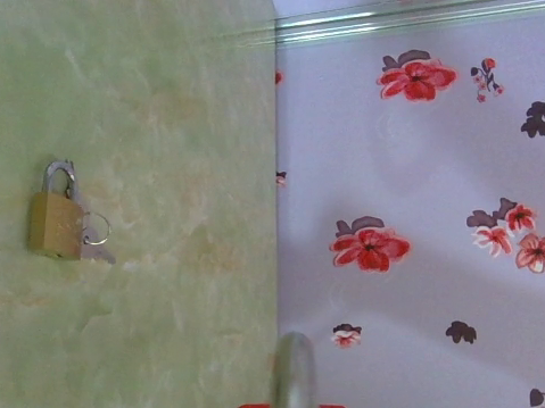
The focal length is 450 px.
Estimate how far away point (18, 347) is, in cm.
17.6
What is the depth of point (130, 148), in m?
0.263
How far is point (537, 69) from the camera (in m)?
0.666
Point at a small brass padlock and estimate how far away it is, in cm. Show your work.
Pixel: (56, 215)
Endpoints: (54, 257), (61, 162)
Size in the image = √((61 − 54)² + (257 − 162)²) = 95 px
Physical size ≈ 4.3 cm
Depth = focal length × physical size / size in the image = 450 × 4.3 / 95 = 20.4 cm
